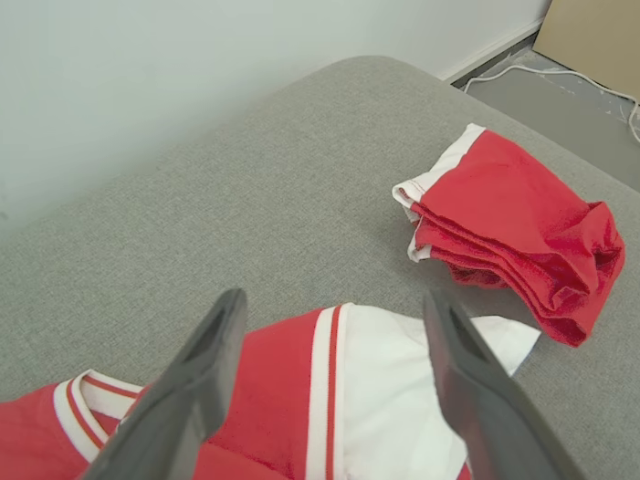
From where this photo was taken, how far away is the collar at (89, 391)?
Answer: Roughly 252 millimeters.
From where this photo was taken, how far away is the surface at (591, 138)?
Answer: Roughly 1079 millimeters.
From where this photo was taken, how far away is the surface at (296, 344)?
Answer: Roughly 220 millimeters.
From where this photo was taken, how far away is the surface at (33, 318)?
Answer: Roughly 288 millimeters.
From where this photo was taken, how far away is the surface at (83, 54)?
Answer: Roughly 428 millimeters.
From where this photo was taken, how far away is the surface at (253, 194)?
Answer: Roughly 371 millimeters.
